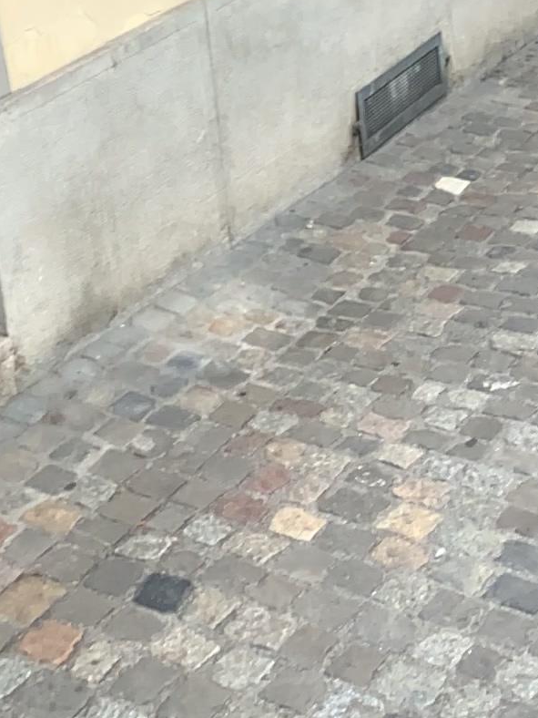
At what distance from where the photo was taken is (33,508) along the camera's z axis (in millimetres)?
2832

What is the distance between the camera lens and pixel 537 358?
3.33 meters

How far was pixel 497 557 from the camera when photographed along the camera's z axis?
2.64 m

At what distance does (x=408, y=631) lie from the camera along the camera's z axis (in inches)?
96.8

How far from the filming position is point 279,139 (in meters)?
4.11

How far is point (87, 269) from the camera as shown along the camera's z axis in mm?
3445

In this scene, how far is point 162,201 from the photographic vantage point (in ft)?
12.0

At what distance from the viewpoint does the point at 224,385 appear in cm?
326

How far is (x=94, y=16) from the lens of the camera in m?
3.31

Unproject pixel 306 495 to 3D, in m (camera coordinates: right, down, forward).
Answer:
(0.07, 0.26, 2.86)
